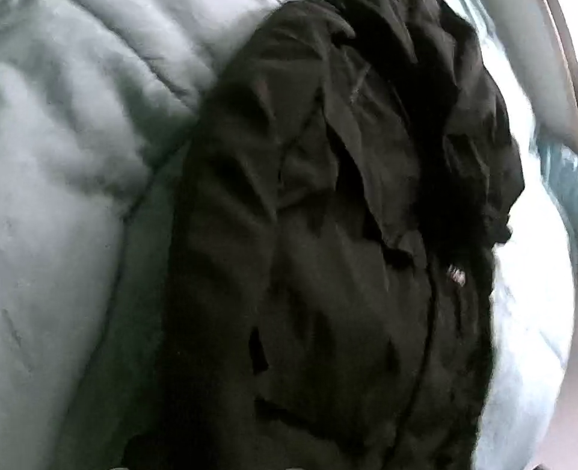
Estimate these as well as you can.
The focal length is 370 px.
Would you say the spot at (227, 252) sits under 20 centimeters away from the camera? Answer yes or no. -> Yes.
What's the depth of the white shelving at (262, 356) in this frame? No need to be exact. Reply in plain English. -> No white shelving in view, so I can't say.
Give a pixel on the black jacket, and its distance along the optical axis in cm. -> (352, 235), 21 centimeters
Going by depth from the camera, is the spot at (400, 448) the nearer one relative to the spot at (295, 138)? Answer yes or no. -> No.
